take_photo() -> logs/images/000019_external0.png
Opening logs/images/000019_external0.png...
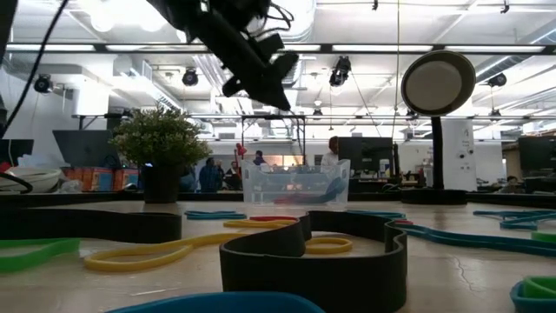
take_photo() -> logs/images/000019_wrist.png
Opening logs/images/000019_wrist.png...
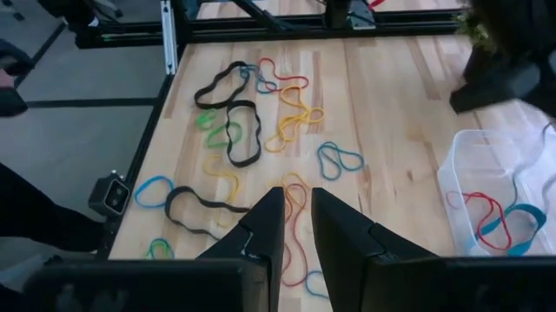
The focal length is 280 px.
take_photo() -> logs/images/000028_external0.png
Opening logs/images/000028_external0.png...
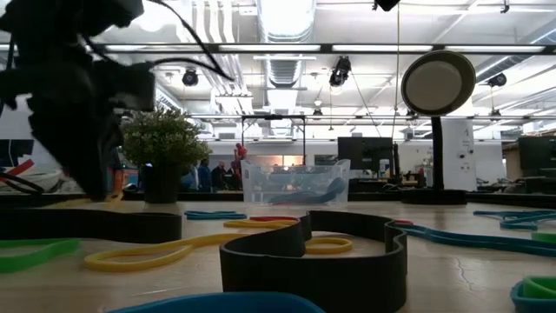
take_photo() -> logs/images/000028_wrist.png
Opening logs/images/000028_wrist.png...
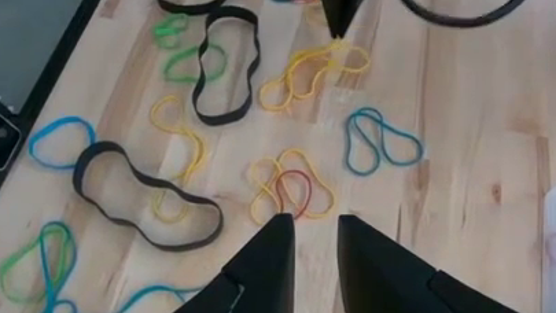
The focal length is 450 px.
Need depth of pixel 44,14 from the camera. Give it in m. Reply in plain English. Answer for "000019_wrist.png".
It's roughly 2.549m from the lens.
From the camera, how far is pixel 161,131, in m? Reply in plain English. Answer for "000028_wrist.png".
Approximately 0.435m.
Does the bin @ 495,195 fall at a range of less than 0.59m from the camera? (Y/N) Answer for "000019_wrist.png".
Y.
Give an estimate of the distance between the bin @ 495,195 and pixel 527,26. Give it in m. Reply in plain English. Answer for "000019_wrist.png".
Close to 0.273m.
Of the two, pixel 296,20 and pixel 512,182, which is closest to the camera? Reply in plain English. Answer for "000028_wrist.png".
Pixel 512,182.
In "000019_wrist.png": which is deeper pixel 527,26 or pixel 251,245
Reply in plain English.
Pixel 527,26, it's more distant.
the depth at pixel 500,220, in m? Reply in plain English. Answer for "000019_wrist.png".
Roughly 0.383m.
